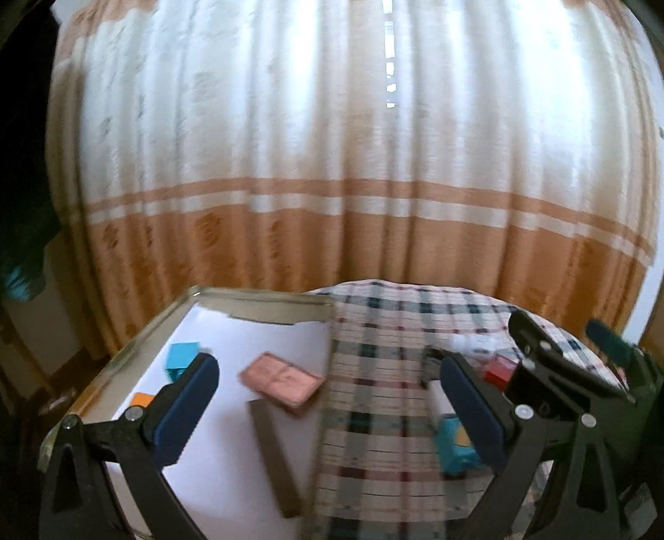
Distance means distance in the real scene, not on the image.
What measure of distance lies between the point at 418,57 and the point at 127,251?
89.1 cm

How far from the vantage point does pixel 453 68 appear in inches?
13.90

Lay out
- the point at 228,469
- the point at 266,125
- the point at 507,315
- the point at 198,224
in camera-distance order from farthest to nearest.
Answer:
the point at 198,224 > the point at 266,125 > the point at 507,315 > the point at 228,469

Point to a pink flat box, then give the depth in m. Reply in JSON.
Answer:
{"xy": [281, 377], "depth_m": 0.221}

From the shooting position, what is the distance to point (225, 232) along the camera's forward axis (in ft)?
1.985

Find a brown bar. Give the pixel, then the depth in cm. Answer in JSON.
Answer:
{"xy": [275, 453], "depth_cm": 14.3}

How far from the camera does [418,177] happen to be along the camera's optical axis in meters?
0.442

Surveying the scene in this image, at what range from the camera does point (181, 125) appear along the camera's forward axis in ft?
1.496

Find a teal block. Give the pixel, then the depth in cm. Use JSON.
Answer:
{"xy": [181, 357], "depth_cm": 21.5}

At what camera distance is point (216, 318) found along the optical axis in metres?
0.323

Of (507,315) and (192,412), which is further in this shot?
(507,315)

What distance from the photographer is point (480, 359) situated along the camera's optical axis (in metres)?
0.256

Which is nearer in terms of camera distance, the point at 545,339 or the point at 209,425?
the point at 545,339

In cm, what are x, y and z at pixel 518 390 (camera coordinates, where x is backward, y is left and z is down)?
(-8.8, -8.2, 5.2)

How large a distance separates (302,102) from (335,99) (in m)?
0.092

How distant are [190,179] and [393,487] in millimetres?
623

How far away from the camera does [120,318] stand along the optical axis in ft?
2.310

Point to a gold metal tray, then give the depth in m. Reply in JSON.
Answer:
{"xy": [266, 302], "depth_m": 0.326}

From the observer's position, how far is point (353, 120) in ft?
1.441

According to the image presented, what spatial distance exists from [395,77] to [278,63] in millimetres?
224

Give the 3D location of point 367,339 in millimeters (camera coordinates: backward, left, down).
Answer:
(-329, -45, 88)

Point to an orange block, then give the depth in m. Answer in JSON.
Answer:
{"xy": [141, 399], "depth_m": 0.149}
